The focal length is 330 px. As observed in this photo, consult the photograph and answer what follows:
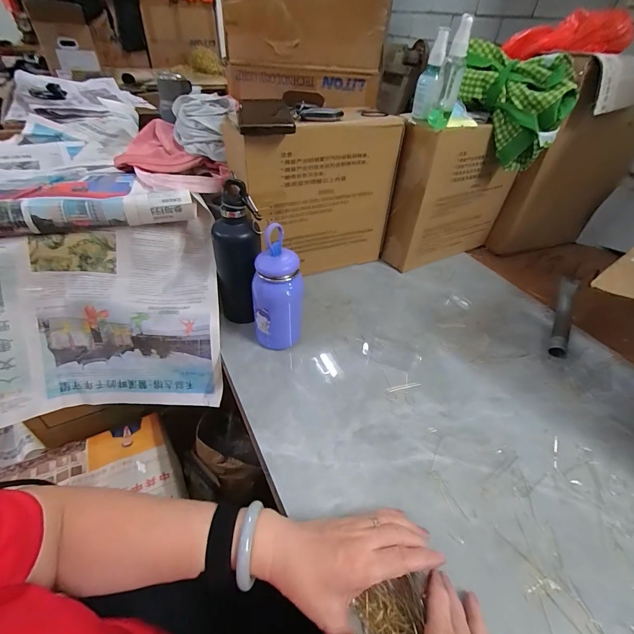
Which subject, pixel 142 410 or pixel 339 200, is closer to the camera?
pixel 339 200

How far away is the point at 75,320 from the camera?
0.522m

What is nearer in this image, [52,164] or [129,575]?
[129,575]

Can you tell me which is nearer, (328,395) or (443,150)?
(328,395)

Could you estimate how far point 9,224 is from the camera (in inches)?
16.70

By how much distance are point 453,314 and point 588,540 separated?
1.211ft

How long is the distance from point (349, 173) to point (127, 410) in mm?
698

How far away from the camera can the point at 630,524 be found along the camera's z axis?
0.371 m

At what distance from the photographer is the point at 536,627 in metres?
0.299

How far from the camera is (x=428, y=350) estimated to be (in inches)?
21.93

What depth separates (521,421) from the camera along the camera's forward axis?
45.6 cm

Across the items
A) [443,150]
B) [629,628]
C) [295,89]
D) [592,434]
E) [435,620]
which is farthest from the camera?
[295,89]

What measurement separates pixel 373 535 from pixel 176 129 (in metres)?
0.702

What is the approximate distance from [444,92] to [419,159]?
10.2cm

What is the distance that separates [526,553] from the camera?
1.120 feet

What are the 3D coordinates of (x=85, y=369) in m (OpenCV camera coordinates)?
(-0.374, 0.084, 0.537)

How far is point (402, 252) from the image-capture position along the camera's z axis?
69.2cm

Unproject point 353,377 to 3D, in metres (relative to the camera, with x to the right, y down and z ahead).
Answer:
(0.055, 0.091, 0.502)

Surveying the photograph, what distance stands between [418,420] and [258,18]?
840mm

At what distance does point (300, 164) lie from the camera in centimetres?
53.6

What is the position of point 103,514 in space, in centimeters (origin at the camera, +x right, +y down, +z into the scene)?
(-18.6, 17.2, 29.1)

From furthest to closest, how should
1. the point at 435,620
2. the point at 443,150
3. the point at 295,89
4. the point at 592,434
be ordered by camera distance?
the point at 295,89 → the point at 443,150 → the point at 592,434 → the point at 435,620

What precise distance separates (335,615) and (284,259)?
37.0 centimetres
